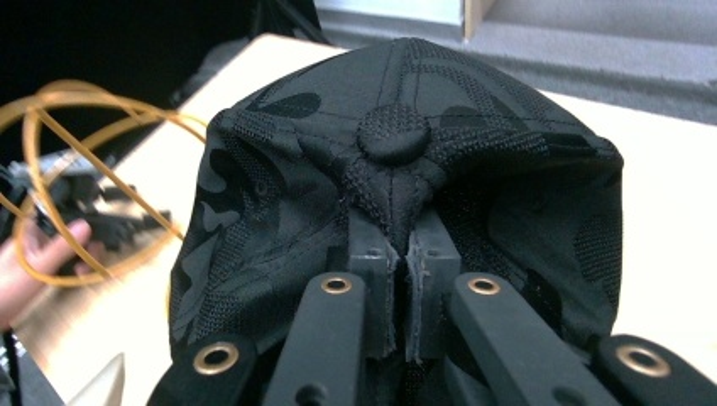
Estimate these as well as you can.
the black cap at pixel x=398, y=170 z distance from camera = 9 centimeters
measured depth of point x=592, y=71 = 127 centimeters
nearest pick (point x=690, y=32, point x=249, y=210) = point x=249, y=210
point x=611, y=239 ↔ the black cap at pixel x=398, y=170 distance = 9 centimeters
